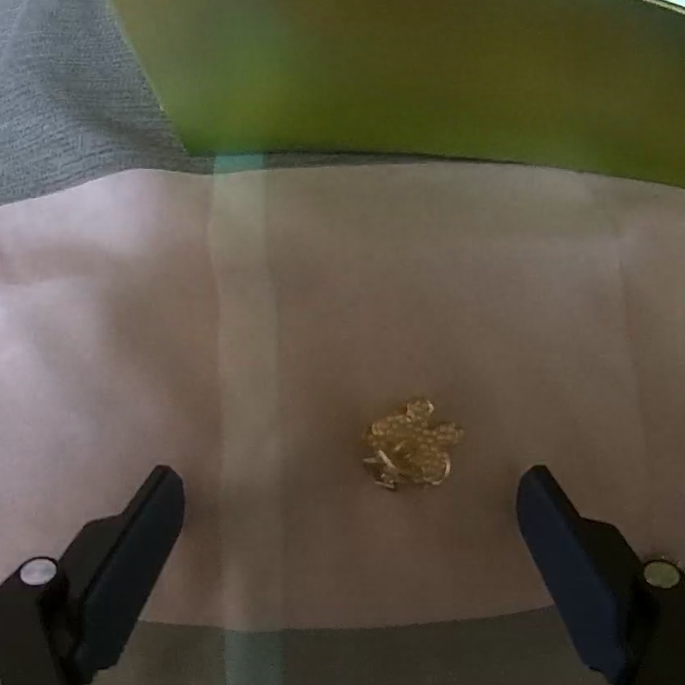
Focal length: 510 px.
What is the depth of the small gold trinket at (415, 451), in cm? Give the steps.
Real span ~ 1.9 cm
Endpoints: (393, 414), (435, 485)
Apparent span = sqrt((435 - 393)**2 + (485 - 414)**2) = 82 px
Distance from the camera = focal length * real span / apparent span = 510 * 1.9 / 82 = 11.8 cm
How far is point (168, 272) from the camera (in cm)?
13.2
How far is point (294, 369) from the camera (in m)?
0.127
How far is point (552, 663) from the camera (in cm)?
10.7
